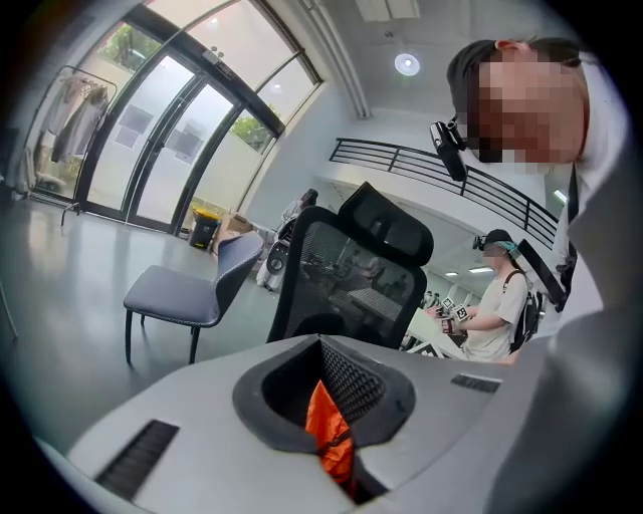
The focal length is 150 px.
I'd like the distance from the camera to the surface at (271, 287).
Close to 218.4 cm.
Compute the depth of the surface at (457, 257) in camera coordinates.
Roughly 390.5 cm from the viewpoint.
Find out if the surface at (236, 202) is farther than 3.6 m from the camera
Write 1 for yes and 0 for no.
0
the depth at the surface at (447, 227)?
It's 297.3 cm away.
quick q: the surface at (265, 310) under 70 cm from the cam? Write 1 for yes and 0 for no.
0
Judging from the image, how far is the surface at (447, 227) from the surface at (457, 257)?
About 177.8 cm apart.
